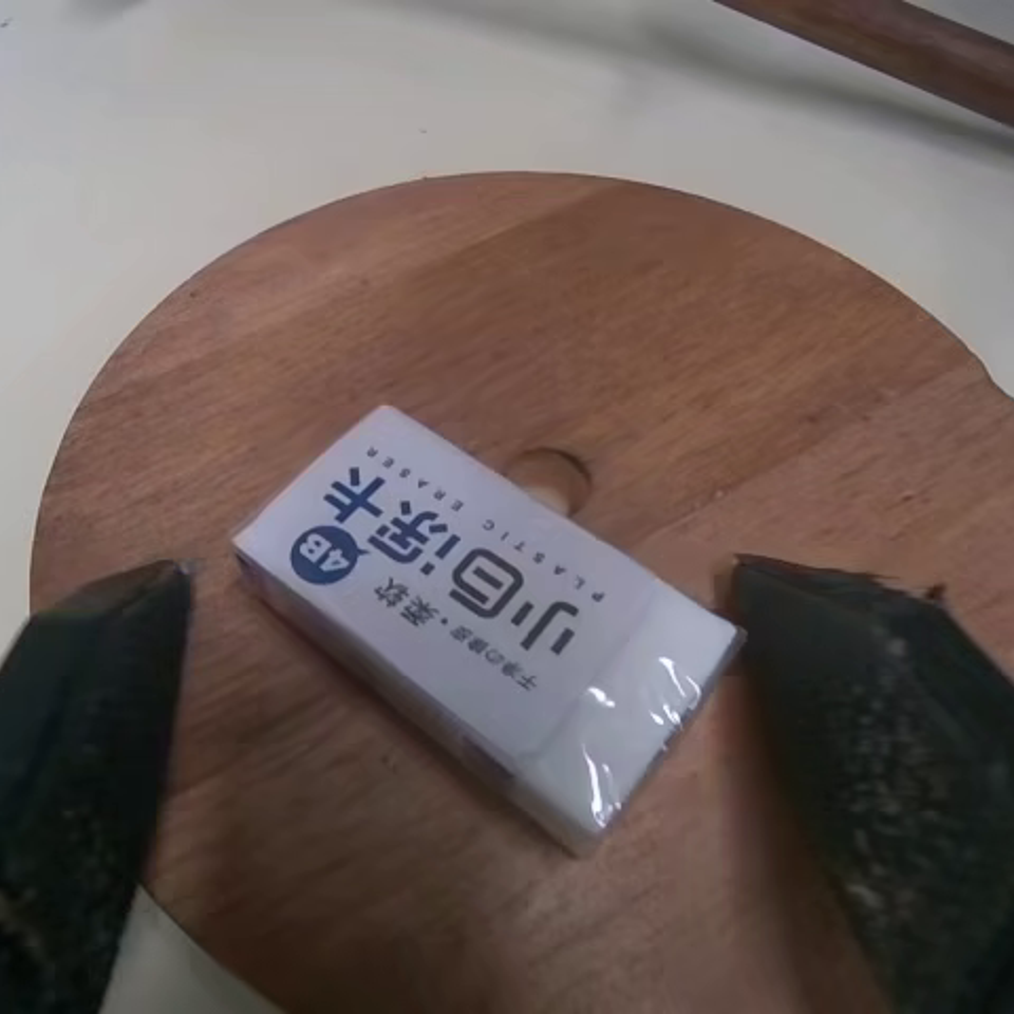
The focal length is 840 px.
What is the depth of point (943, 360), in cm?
12.5
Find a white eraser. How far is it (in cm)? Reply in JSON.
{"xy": [489, 620], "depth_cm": 9.2}
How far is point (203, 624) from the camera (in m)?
0.11
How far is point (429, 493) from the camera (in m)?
0.10
